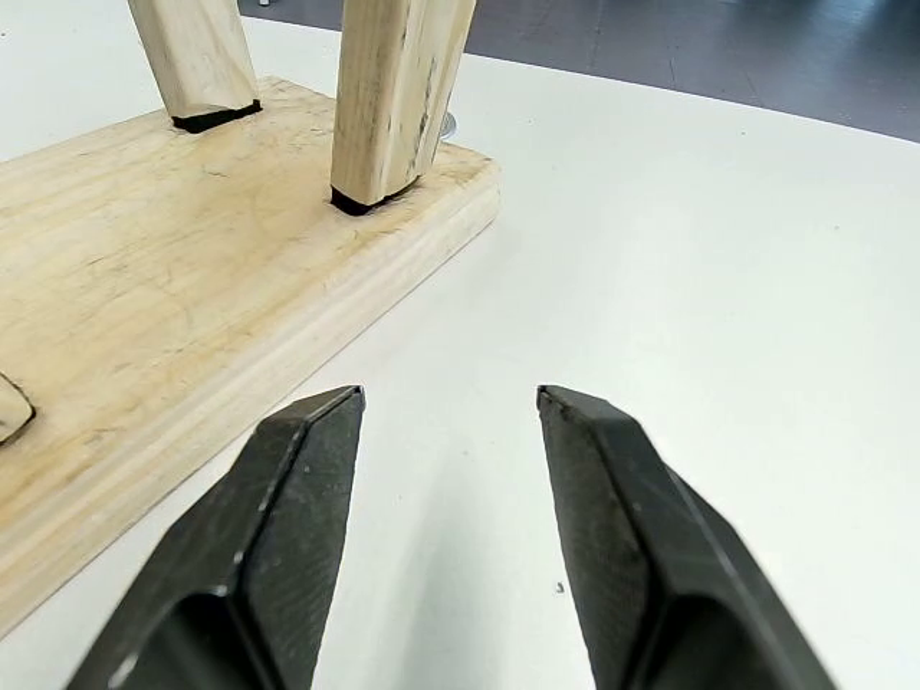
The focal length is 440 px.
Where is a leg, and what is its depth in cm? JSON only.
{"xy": [400, 43], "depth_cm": 13.1}
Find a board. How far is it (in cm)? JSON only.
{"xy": [183, 272], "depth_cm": 14.1}
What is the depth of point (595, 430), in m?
0.07
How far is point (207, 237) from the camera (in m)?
0.15
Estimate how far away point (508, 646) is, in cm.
10.3
